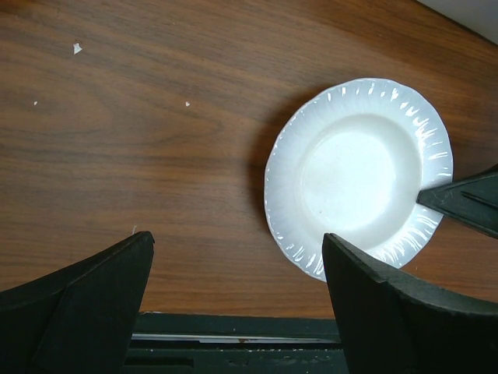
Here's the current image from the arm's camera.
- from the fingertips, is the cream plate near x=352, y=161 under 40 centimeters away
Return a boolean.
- true
